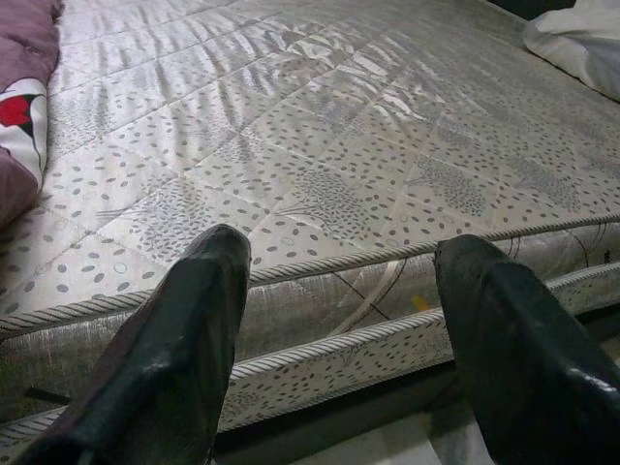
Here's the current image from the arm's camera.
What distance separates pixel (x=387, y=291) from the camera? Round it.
34 cm

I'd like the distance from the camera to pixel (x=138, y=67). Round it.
51 cm

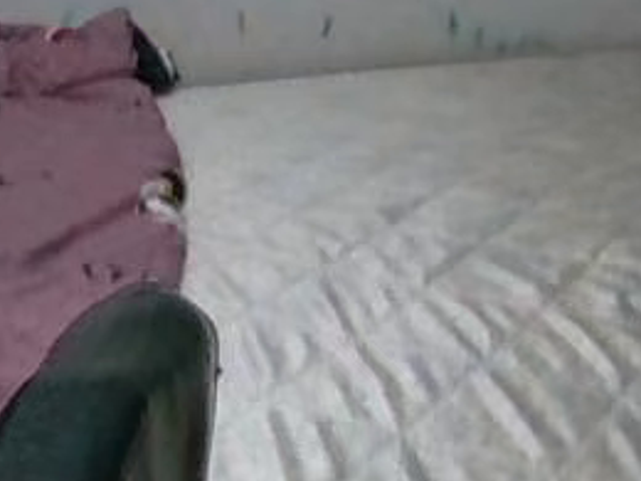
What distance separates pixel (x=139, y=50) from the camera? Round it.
130 cm

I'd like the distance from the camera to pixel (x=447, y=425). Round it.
58 cm

